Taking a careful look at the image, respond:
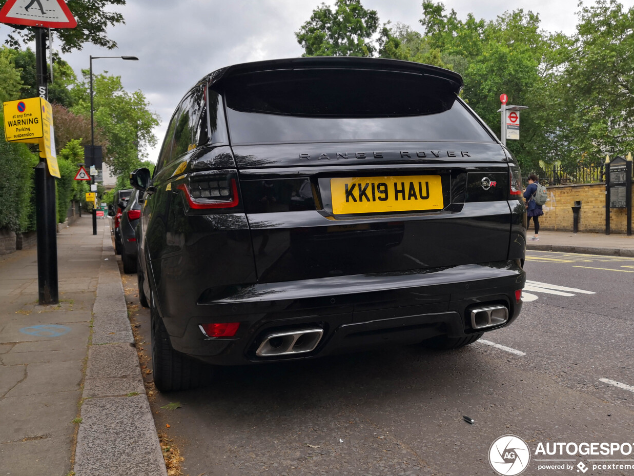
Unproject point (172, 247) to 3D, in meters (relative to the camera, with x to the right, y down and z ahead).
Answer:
(-0.70, 0.05, 2.78)

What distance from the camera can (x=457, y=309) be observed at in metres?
2.90

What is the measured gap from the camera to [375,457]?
2473mm

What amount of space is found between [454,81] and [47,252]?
4.76 meters

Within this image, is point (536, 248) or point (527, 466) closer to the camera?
point (527, 466)

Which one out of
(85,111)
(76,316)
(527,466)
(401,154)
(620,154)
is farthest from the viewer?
(85,111)

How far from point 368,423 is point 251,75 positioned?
1837 millimetres

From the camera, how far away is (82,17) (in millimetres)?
11082

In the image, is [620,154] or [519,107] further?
[620,154]

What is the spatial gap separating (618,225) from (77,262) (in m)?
15.1

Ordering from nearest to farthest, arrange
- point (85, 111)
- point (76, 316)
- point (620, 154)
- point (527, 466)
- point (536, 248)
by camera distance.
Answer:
point (527, 466), point (76, 316), point (536, 248), point (620, 154), point (85, 111)

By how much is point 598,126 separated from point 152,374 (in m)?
27.5

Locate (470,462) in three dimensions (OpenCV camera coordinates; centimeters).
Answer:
(65, 95, 241)

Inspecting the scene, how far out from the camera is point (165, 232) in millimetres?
2911

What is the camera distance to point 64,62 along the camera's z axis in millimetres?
14303

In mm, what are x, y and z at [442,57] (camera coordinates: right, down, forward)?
(9573, -13776, 43277)

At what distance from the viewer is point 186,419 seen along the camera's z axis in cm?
300

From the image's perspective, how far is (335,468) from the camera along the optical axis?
239 centimetres

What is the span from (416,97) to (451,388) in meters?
1.67

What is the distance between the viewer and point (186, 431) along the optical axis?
285cm

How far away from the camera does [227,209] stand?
8.51 ft

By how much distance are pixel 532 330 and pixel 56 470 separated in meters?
3.74

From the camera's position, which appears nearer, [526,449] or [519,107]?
[526,449]
